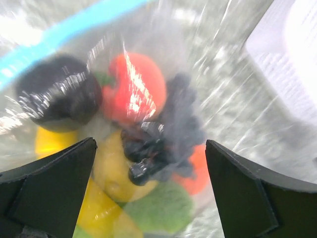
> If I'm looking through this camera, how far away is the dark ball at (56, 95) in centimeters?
14.0 cm.
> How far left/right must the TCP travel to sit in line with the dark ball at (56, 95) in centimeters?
Left by 6.8 cm.
